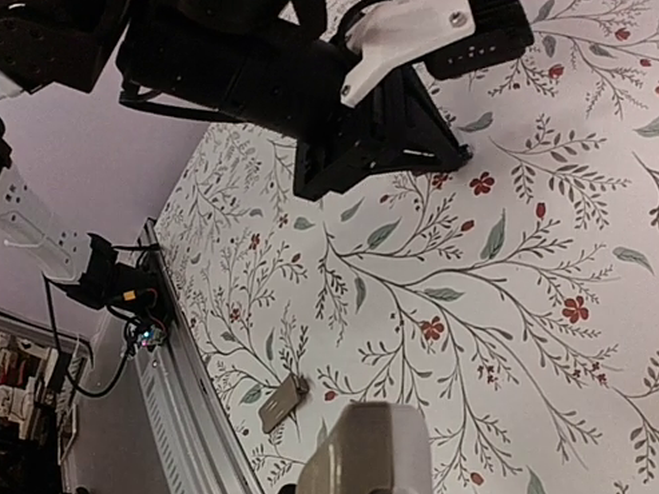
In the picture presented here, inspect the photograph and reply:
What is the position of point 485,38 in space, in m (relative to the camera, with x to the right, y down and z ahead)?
(0.067, -0.092, 0.176)

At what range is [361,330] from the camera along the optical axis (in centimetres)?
30.7

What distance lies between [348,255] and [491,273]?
0.12 meters

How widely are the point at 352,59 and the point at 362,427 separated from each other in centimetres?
20.1

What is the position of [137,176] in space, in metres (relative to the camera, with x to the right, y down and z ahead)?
(-0.341, -0.126, 0.757)

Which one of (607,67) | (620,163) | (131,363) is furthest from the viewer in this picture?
(131,363)

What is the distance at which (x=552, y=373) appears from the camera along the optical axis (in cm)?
19.9

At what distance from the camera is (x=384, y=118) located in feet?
0.71

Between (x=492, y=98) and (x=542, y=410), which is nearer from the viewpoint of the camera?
(x=542, y=410)

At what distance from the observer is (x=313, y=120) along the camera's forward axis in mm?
227

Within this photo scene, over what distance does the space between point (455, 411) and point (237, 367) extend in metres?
0.23

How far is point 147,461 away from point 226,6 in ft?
1.67

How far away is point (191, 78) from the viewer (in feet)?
0.64

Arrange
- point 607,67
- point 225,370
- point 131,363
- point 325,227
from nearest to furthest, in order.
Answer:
point 607,67 → point 325,227 → point 225,370 → point 131,363

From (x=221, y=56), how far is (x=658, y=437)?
0.842 feet

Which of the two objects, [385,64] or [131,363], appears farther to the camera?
[131,363]

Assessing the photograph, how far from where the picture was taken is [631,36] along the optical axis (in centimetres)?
22.2

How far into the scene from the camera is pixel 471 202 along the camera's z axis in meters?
0.28

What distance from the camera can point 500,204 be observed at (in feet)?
0.85

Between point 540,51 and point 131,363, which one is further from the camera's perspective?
point 131,363

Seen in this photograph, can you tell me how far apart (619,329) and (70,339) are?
92.1cm

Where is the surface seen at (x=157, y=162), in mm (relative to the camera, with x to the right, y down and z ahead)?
(-305, -152, 762)

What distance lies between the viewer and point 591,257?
8.06 inches
